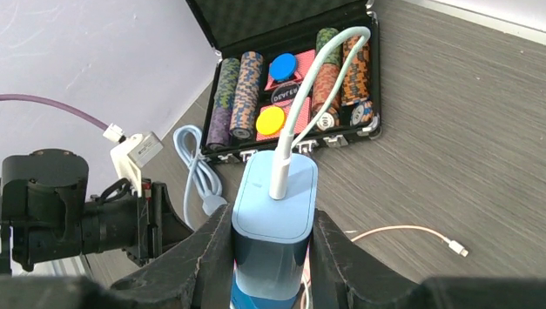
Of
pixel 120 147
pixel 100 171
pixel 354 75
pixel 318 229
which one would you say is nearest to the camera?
pixel 318 229

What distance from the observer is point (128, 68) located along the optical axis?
0.717 m

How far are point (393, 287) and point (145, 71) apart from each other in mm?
745

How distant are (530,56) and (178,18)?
0.578m

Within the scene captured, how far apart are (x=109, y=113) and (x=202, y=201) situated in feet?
0.916

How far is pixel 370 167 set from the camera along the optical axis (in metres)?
0.499

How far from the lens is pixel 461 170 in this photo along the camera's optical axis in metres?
0.437

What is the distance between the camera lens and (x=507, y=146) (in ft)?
1.390

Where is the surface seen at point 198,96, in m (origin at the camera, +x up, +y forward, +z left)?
(0.123, 0.810, 0.157)

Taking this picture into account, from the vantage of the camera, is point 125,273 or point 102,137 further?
point 102,137

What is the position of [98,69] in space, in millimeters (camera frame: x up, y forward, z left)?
(153, 689, 313)

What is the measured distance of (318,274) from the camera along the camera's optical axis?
0.374ft

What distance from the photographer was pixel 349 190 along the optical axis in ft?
1.641

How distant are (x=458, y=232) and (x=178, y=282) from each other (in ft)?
1.341

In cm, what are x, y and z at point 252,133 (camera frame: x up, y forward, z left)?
(3.2, 60.0, 3.3)

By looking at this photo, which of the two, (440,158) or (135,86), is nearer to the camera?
(440,158)

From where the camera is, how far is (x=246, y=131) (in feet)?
1.962

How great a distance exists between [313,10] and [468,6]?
22.8cm

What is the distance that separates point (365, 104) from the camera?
50.5 cm

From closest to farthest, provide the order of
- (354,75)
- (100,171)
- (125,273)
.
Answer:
(354,75)
(125,273)
(100,171)

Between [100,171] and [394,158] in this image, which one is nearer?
[394,158]

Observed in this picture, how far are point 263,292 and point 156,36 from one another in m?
0.669

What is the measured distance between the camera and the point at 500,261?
0.377 meters
